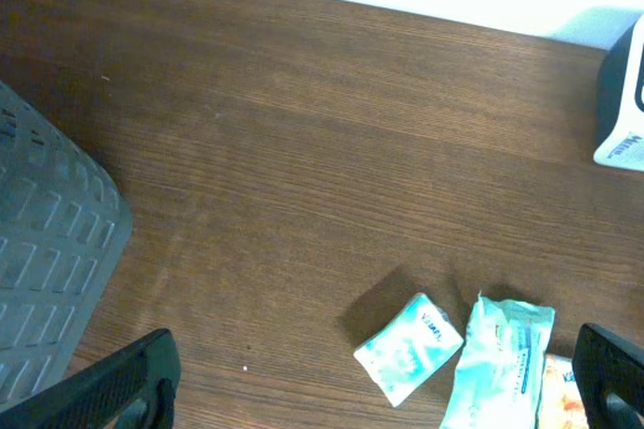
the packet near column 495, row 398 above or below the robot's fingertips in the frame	below
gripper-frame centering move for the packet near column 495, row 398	right 9 centimetres and down 19 centimetres
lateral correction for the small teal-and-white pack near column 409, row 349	right
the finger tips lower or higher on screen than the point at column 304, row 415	higher
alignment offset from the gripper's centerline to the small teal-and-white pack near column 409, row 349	right 2 centimetres and down 17 centimetres
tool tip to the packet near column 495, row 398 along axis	14 centimetres
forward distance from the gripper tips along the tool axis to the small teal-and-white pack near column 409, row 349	16 centimetres
